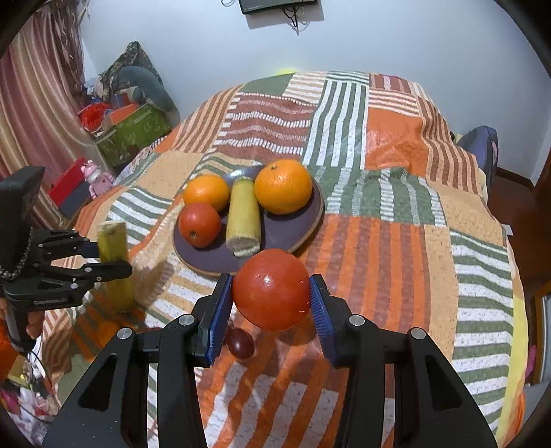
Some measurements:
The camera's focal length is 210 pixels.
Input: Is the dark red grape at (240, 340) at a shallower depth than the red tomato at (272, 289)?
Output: Nope.
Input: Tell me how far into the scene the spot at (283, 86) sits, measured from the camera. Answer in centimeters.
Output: I'd estimate 42.6 centimeters.
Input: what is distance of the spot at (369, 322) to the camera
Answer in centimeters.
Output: 7.3 centimeters, roughly.
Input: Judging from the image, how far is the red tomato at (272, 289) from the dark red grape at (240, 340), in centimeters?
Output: 8.4 centimeters
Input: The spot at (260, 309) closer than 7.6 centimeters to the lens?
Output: Nope.
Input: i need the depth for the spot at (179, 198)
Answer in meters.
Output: I'd estimate 0.341 meters.
